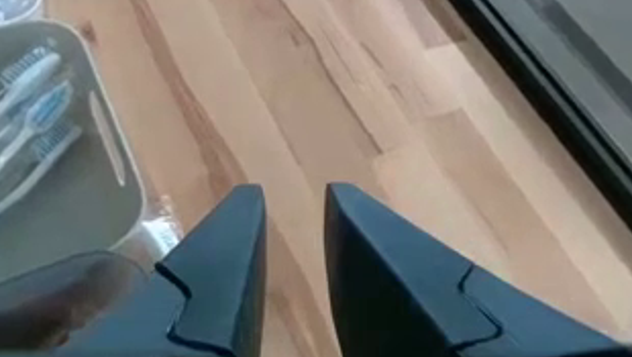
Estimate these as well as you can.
Prompt: Pixel (9, 188) — depth in mm? Don't use digits.
Response: three hundred twenty-nine millimetres

Prompt: Please tell me the depth of pixel (539, 323) as seen from the camera. Use mm. Don't use digits.
Response: sixty-nine millimetres

Prompt: For pixel (121, 166) and pixel (196, 31), which is farther from the camera?
Response: pixel (196, 31)

Prompt: Report the point-to-point distance between pixel (196, 31) and pixel (573, 335). Use mm. Don't use digits.
Response: four hundred eighteen millimetres

Prompt: In three-dimensional space, how far apart are pixel (121, 166) and pixel (539, 323) in mm? Don't use digits.
Response: two hundred seventy-two millimetres

